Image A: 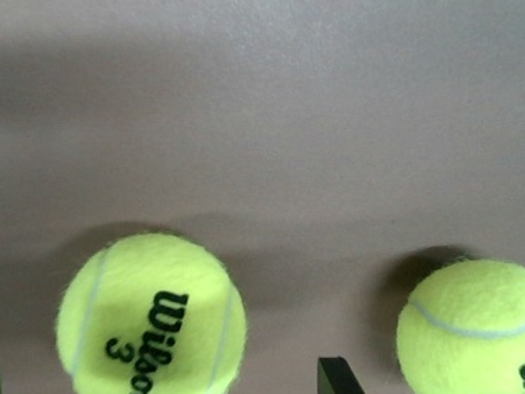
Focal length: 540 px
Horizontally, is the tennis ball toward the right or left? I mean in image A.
left

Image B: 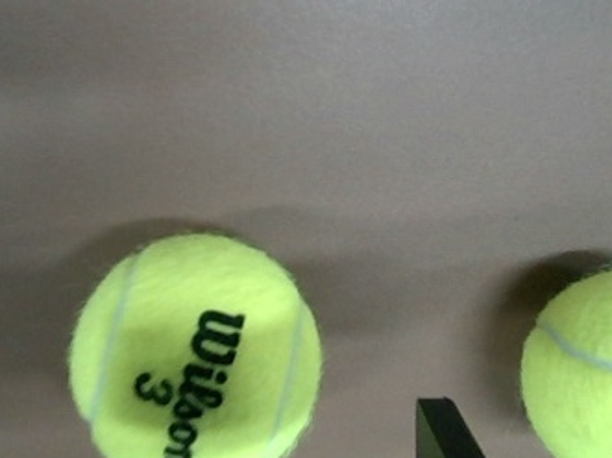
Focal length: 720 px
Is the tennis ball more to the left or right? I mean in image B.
left

